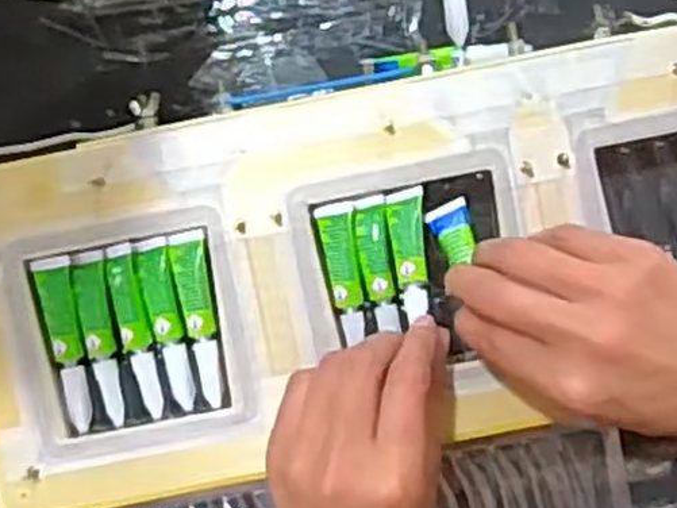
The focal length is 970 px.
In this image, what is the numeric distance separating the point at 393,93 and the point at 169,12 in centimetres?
12.6

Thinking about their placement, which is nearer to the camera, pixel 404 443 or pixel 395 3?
pixel 404 443

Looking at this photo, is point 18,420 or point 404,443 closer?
point 404,443

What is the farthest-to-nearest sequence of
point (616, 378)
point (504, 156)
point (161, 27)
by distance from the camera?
point (161, 27) → point (504, 156) → point (616, 378)

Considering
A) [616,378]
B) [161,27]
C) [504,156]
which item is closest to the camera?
[616,378]

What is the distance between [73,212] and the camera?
45.8 cm

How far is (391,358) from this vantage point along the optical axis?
391 mm

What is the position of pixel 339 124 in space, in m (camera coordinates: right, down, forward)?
(0.001, -0.060, 0.455)

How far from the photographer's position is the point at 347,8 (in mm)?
488

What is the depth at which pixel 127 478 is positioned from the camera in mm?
469

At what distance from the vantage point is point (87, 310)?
462mm

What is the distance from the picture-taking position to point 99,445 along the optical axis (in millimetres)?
464

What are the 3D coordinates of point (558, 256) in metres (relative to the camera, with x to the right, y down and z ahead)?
(0.086, 0.001, 0.373)

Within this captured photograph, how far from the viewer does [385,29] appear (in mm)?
486

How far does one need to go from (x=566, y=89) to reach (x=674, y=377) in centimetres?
14.6

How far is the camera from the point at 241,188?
0.453m

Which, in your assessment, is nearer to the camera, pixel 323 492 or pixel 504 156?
pixel 323 492

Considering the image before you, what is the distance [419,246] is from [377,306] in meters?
0.036

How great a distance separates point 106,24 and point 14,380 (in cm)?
18.0

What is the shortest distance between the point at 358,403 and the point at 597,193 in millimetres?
157

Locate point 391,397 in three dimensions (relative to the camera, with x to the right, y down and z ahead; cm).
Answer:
(2.1, 5.7, 38.6)

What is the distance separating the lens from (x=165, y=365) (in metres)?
0.461

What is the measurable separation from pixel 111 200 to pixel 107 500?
0.471ft
